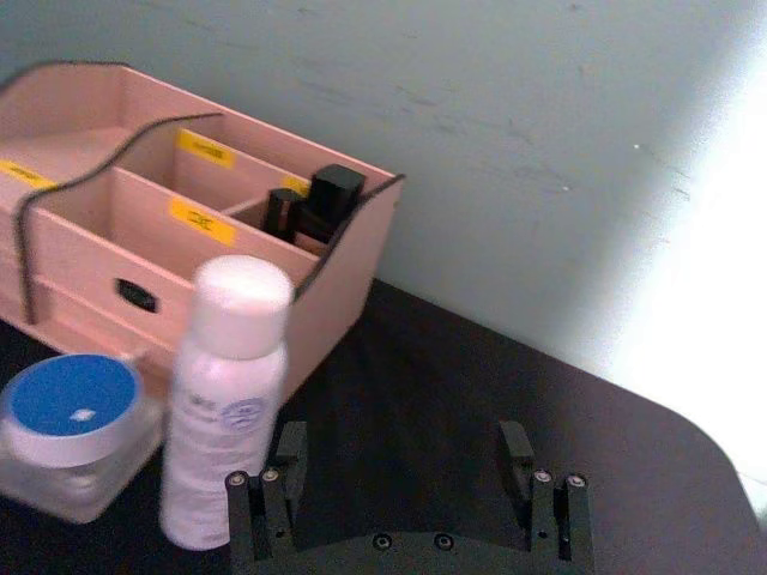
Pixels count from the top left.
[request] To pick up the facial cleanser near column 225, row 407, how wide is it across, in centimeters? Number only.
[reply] 4.3
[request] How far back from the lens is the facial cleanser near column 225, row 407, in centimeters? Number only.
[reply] 17.7
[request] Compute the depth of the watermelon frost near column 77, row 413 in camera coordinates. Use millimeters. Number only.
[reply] 208
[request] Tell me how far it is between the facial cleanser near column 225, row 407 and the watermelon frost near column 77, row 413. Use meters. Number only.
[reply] 0.083
